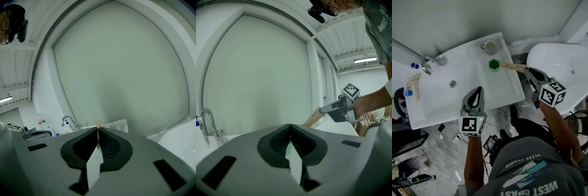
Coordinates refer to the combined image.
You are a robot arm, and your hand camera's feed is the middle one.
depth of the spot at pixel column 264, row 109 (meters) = 0.531
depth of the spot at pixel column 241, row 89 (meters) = 0.389
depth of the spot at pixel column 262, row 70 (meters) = 0.519
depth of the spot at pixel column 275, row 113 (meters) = 0.613
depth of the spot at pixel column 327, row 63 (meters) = 1.681
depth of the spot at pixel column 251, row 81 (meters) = 0.446
